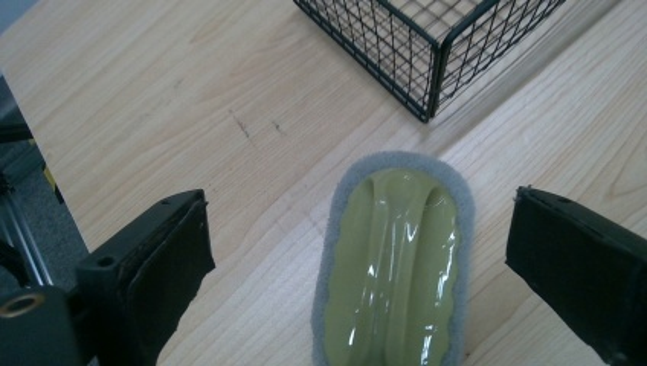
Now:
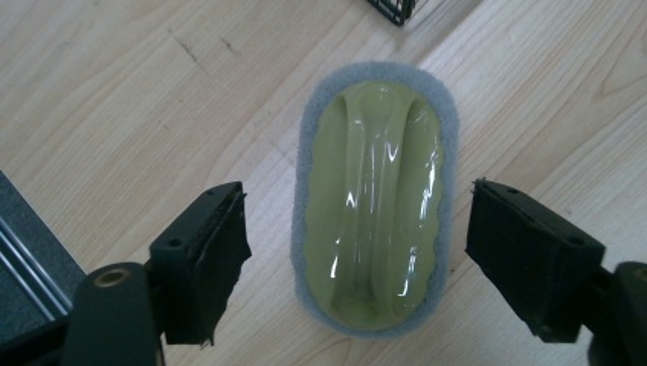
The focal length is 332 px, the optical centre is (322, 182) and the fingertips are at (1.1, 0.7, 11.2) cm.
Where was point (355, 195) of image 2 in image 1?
[375, 268]
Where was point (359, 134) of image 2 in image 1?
[383, 213]
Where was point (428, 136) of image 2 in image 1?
[445, 220]
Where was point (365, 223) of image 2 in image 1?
[383, 296]
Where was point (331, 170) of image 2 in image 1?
[356, 243]
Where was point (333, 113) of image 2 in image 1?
[361, 192]
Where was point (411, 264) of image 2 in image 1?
[426, 341]
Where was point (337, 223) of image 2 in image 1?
[358, 293]
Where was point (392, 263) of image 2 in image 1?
[407, 337]
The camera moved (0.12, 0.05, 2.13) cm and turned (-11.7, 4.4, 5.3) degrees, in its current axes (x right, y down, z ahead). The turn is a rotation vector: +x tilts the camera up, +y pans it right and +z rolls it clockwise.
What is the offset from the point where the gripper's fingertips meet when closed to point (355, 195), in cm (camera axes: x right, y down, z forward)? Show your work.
Same point in image 1: (375, 268)
Lens distortion: small
With the camera's turn undone = (375, 268) rotated by (11.7, -4.4, -5.3) degrees = (352, 194)
Shift in x = 352 - 355 = -3 px, too small to triangulate
Estimated depth ≈ 13.6 cm
Right of the camera = (x - centre x) × depth / focal length = (355 - 322) × 13.6 / 332 = 1.4 cm
Down from the camera = (y - centre y) × depth / focal length = (195 - 182) × 13.6 / 332 = 0.5 cm
Offset = (right, down, depth) - fingertips = (1.4, 0.5, 13.6) - (1.1, 0.7, 11.2) = (0.3, -0.2, 2.4) cm
Between the fingers? no
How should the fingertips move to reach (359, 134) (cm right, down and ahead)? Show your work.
Same point in image 1: (383, 213)
Lens distortion: small
With the camera's turn undone = (383, 213) rotated by (11.7, -4.4, -5.3) degrees = (357, 140)
Shift in y = 140 - 134 = 6 px, too small to triangulate
Estimated depth ≈ 13.7 cm
Right of the camera = (x - centre x) × depth / focal length = (359 - 322) × 13.7 / 332 = 1.5 cm
Down from the camera = (y - centre y) × depth / focal length = (134 - 182) × 13.7 / 332 = -2.0 cm
Offset = (right, down, depth) - fingertips = (1.5, -2.0, 13.7) - (1.1, 0.7, 11.2) = (0.4, -2.7, 2.5) cm
Between the fingers? no
